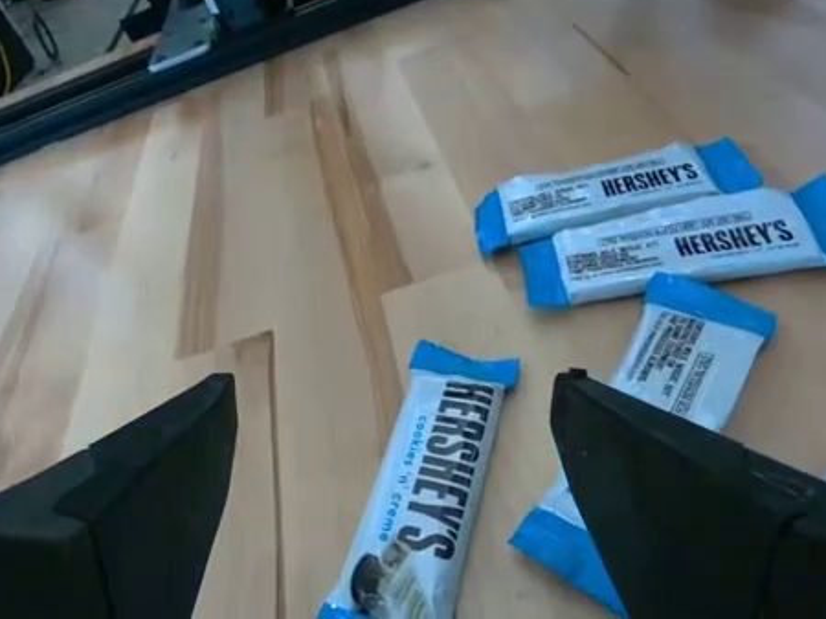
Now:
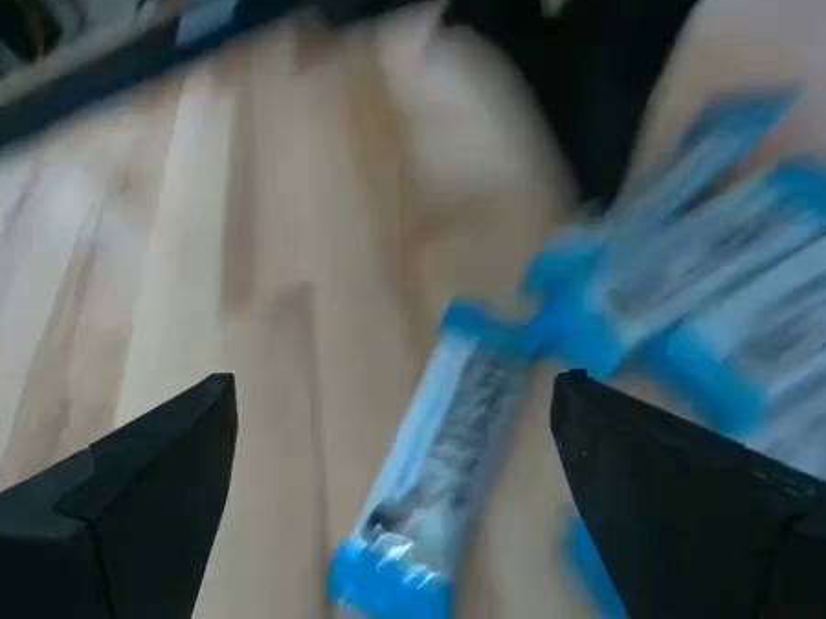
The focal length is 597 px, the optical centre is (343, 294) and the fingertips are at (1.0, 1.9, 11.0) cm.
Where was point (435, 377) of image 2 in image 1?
[409, 422]
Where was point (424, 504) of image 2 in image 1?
[407, 559]
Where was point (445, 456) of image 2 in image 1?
[425, 506]
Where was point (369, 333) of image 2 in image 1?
[336, 385]
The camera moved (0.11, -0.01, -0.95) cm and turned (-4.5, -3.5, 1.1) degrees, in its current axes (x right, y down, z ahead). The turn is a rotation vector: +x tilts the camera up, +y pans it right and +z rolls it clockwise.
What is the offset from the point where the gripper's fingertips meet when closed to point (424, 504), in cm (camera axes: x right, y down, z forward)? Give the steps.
In image 1: (407, 559)
Lens distortion: too large to triangulate
Depth by eye ≈ 15.9 cm
Right of the camera = (x - centre x) × depth / focal length = (424 - 343) × 15.9 / 597 = 2.2 cm
Down from the camera = (y - centre y) × depth / focal length = (504 - 294) × 15.9 / 597 = 5.6 cm
From the fingertips = (right, down, depth) - fingertips = (2.2, 5.6, 15.9) - (1.0, 1.9, 11.0) = (1.2, 3.7, 4.9) cm
Is that point where the fingertips would close? no
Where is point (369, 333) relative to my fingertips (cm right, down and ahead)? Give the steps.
In image 1: (336, 385)
Lens distortion: small
Without the rotation = (336, 385) rotated by (4.5, 3.5, -1.1) degrees = (374, 337)
Shift in x = 374 - 369 = 5 px, too small to triangulate
Depth by eye ≈ 21.6 cm
Right of the camera = (x - centre x) × depth / focal length = (369 - 343) × 21.6 / 597 = 0.9 cm
Down from the camera = (y - centre y) × depth / focal length = (333 - 294) × 21.6 / 597 = 1.4 cm
From the fingertips = (right, down, depth) - fingertips = (0.9, 1.4, 21.6) - (1.0, 1.9, 11.0) = (-0.1, -0.5, 10.6) cm
Is that point where the fingertips would close? no
